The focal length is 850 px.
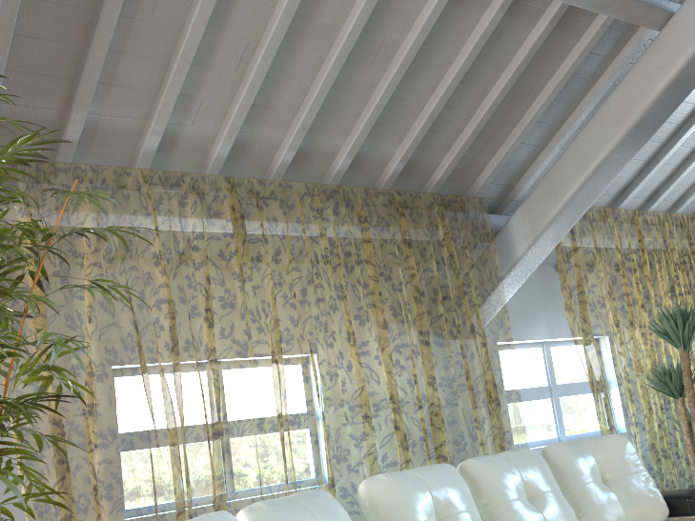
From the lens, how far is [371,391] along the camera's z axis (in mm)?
10339

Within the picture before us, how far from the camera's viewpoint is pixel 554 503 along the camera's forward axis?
3229 mm

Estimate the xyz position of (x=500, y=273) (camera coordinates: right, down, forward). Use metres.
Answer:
(2.01, 0.18, 11.04)

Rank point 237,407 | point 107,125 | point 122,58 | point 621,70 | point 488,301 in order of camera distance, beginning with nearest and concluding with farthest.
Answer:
point 122,58 → point 107,125 → point 621,70 → point 237,407 → point 488,301

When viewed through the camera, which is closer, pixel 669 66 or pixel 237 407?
pixel 669 66

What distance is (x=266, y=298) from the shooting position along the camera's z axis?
9915 mm

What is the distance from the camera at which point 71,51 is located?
4.19 meters

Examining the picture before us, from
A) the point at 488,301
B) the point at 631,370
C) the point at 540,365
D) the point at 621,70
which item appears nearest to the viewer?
the point at 621,70

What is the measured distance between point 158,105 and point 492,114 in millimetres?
2304

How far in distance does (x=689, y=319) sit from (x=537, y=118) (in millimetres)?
1710

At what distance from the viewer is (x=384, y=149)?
5599mm

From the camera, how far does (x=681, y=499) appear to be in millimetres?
3480

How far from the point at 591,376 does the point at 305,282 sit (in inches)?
337

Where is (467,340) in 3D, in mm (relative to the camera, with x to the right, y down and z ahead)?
(1572, 1048, 10963)

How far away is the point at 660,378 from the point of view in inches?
216

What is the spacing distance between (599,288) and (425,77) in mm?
7870

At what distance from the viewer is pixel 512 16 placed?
508cm

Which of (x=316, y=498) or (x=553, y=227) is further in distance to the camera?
(x=553, y=227)

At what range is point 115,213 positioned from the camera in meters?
9.57

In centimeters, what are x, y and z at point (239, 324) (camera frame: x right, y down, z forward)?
(-128, 76, 1016)

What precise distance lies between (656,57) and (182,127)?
116 inches

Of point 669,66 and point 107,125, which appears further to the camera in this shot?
point 669,66

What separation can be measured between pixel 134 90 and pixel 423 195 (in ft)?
22.2
